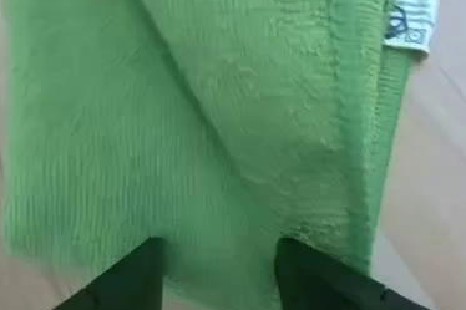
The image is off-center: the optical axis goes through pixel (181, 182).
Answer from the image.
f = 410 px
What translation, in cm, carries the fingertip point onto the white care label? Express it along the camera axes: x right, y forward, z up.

[6.7, 2.4, 7.5]

